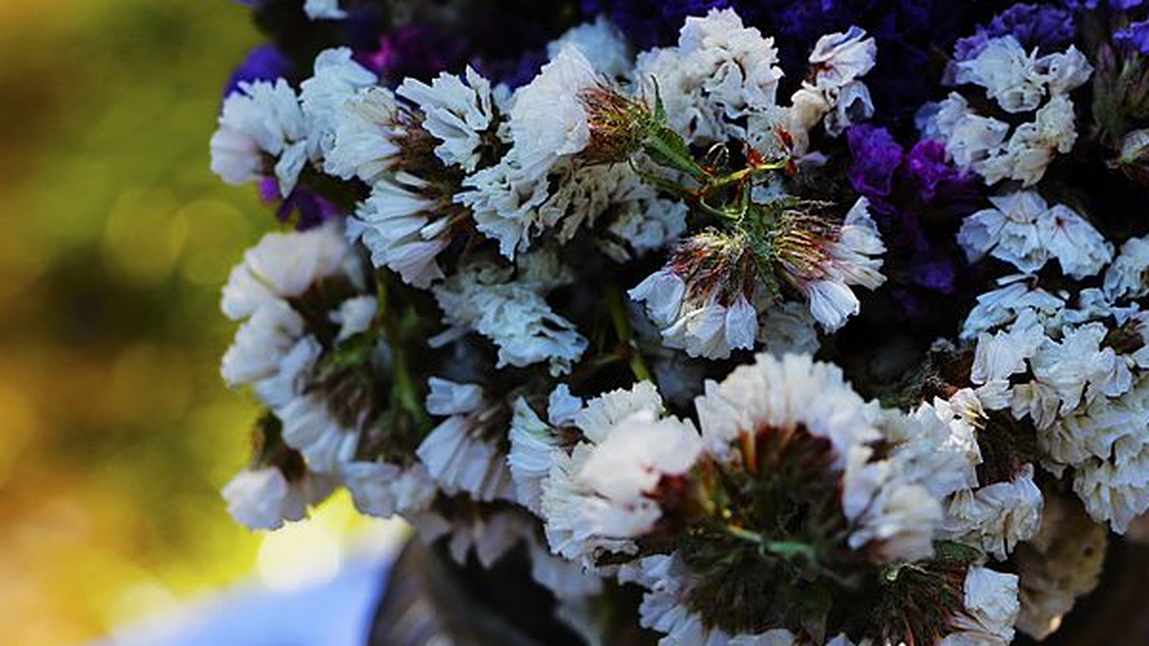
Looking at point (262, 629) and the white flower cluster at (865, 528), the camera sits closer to the white flower cluster at (865, 528).
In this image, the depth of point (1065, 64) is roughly 40.7 centimeters.
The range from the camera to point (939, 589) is 38.2 centimeters.
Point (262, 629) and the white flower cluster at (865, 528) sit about 34.9 centimeters from each other.
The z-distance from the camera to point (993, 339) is 39.7 centimeters.
